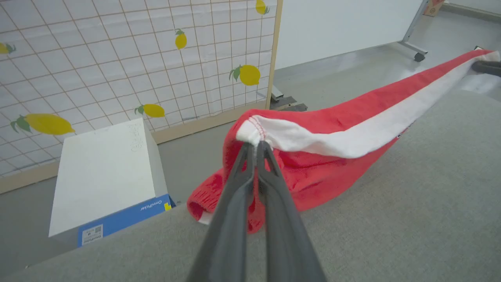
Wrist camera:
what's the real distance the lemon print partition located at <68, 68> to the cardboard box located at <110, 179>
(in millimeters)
275 millimetres
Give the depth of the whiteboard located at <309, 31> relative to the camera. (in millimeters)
893 millimetres
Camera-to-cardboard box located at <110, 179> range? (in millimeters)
454 millimetres
